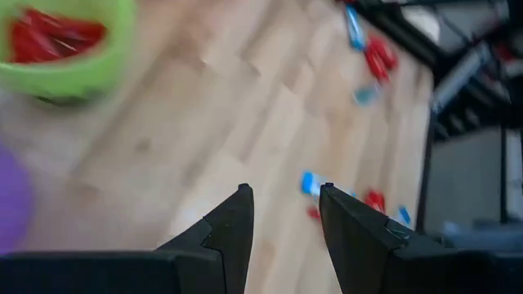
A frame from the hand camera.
To line the gripper up with the lime green bucket at column 64, row 81 along the image's horizontal axis, should it move left or right?
left

To line up with the purple bucket at column 15, row 187, does the gripper go right or left?
left

In the image, going from the lime green bucket at column 64, row 81 to the purple bucket at column 15, row 187, is the direction up or down?
down

